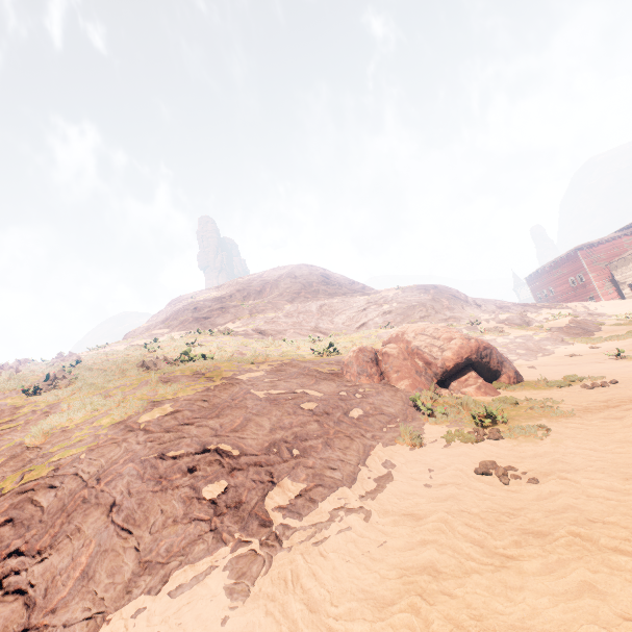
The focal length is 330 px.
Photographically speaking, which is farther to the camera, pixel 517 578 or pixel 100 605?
pixel 100 605

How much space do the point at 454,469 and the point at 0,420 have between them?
10.3 m

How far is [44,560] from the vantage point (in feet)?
14.1

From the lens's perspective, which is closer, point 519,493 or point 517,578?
point 517,578

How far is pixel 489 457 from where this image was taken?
5.83m

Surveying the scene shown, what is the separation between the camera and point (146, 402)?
760 cm

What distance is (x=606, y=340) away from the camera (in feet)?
57.5

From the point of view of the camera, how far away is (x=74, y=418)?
744 cm

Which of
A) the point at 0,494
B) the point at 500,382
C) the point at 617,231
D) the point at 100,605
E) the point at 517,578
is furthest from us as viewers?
the point at 617,231

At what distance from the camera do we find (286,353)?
14861 millimetres

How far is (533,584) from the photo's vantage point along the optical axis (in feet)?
10.3

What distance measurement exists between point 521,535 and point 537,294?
76315mm

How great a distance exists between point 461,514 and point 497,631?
1.71 metres

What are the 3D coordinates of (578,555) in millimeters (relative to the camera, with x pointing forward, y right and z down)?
(3350, 2637, 2411)

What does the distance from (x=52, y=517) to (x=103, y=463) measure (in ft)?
3.33

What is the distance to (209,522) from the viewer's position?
4.79 m

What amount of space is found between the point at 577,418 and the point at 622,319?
29193 millimetres

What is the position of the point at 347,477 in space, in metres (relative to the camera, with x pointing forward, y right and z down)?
(5.67, 0.53, 2.75)

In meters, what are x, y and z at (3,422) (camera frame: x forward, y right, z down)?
(8.01, -7.46, 2.55)

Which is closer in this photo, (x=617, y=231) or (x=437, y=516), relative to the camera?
(x=437, y=516)

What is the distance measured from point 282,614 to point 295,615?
0.13 metres

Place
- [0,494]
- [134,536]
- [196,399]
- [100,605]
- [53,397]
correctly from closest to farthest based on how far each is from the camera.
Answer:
[100,605], [134,536], [0,494], [196,399], [53,397]

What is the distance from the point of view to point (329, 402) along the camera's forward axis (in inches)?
323
